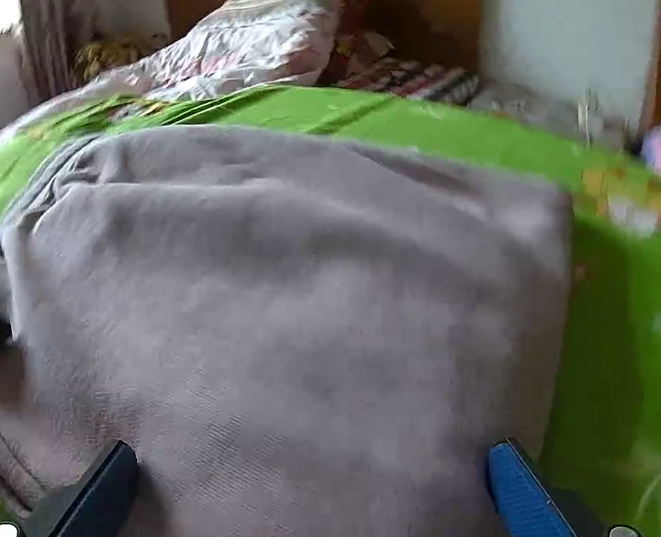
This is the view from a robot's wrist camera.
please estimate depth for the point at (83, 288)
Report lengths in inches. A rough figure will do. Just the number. 6
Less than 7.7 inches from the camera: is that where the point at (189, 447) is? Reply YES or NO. YES
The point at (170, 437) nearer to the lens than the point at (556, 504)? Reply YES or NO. NO
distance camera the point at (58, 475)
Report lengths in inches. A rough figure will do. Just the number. 4
